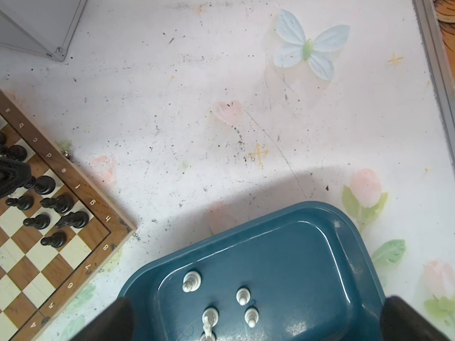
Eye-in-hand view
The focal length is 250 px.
which way to nudge the arm for the wooden chequered board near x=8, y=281, left or right
Left.
from the fingertips, is the dark teal plastic tray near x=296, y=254 under 10 centimetres away
No.
How far in front of the end effector tip, along its axis, is the wooden chequered board?
13.5 centimetres.
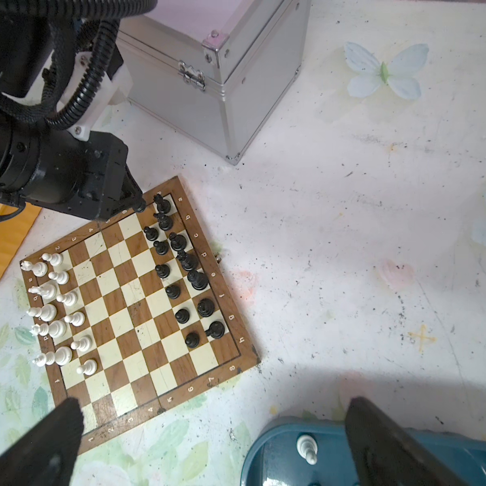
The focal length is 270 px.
which way to nudge the arm for the board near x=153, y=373, left or right
Left.
from the fingertips, is the silver case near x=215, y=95 under 13 centimetres away
No.
How far in front of the end effector tip, along its axis, is the board?
15.9 centimetres.
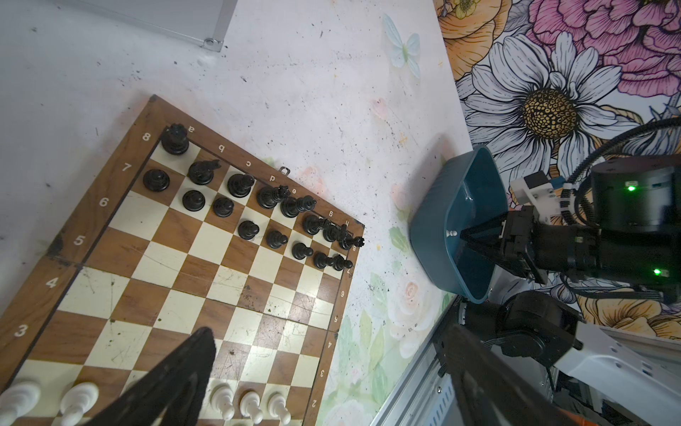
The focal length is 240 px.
which way to nudge the arm for the board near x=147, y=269, left or right
Left.
How far in front of the end effector tip, along its axis, is the board?
7.3 centimetres.
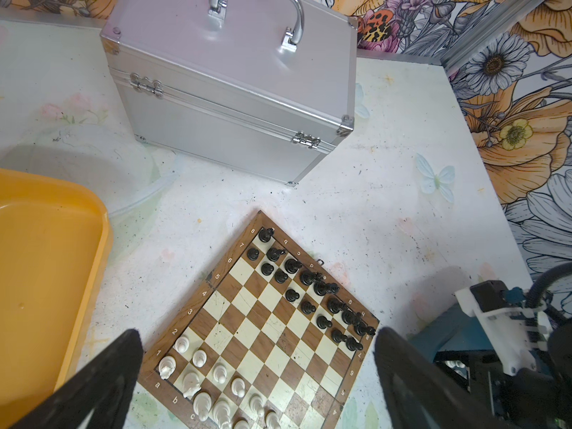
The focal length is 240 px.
which way to nudge the arm for the black pawn near x=324, y=324, left or right
Right.
How far in front of the end effector tip, along its axis, is the board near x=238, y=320?
15.2 centimetres.
